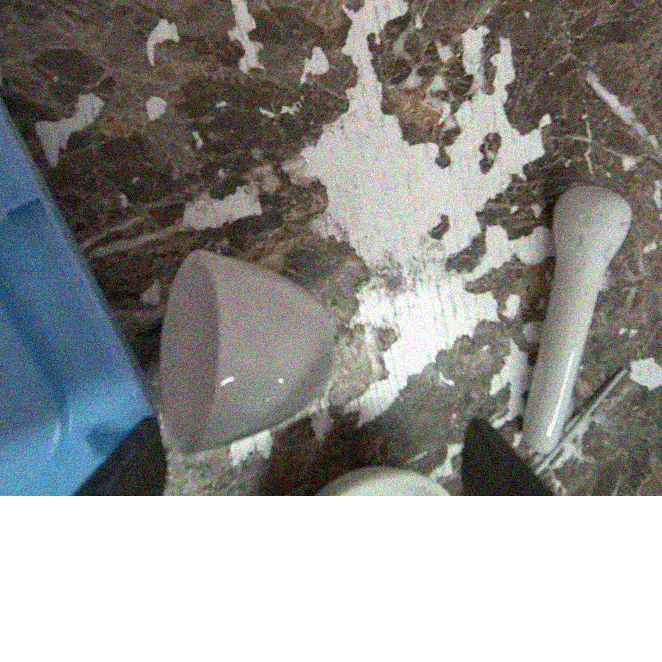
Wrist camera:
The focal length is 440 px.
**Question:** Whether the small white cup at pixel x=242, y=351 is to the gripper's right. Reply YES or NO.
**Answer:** NO.

